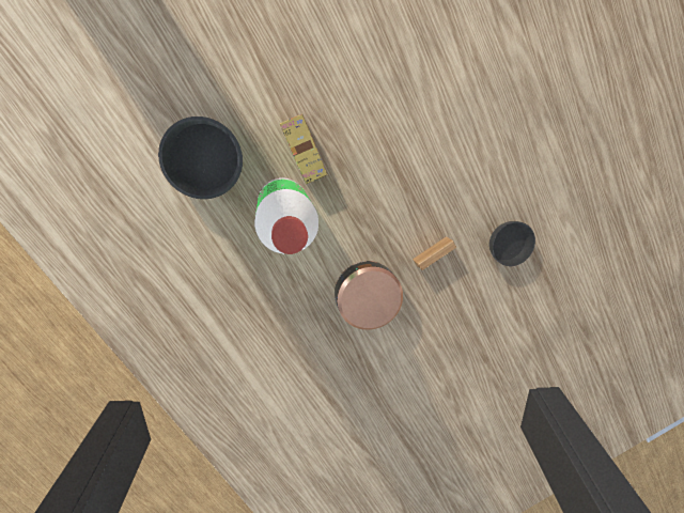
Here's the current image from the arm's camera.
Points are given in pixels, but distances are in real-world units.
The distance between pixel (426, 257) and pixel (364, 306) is 10 cm.
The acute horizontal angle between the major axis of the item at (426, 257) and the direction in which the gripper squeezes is 32°.
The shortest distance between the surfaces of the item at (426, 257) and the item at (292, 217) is 16 cm.
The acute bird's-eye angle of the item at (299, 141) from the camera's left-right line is 68°.
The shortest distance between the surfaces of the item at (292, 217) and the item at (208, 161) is 3 cm.
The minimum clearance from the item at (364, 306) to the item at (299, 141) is 12 cm.
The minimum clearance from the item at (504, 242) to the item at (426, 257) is 5 cm.
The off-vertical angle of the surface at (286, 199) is 26°.
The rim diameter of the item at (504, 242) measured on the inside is 6 cm.
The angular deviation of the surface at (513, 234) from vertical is 90°.
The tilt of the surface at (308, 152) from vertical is 90°.
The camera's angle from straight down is 19°.
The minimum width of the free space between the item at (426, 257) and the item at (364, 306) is 3 cm.
